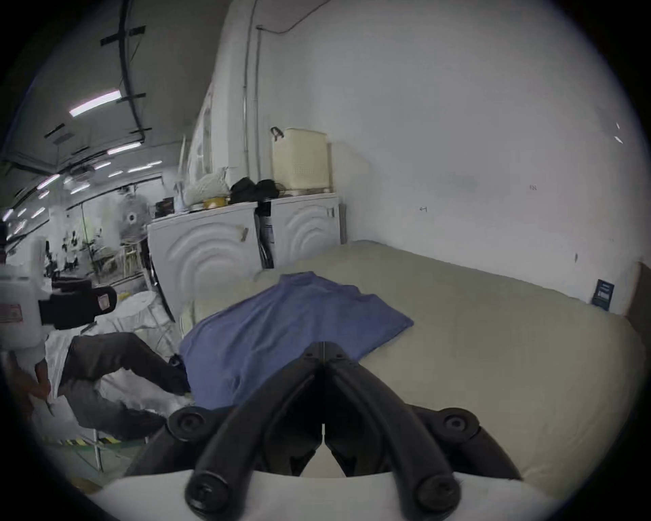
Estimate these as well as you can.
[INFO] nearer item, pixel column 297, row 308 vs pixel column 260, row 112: pixel column 297, row 308
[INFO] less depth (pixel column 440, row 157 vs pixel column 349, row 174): pixel column 440, row 157
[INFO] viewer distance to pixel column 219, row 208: 812 millimeters
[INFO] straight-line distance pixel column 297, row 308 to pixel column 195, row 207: 848 millimeters
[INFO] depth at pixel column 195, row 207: 905 millimeters
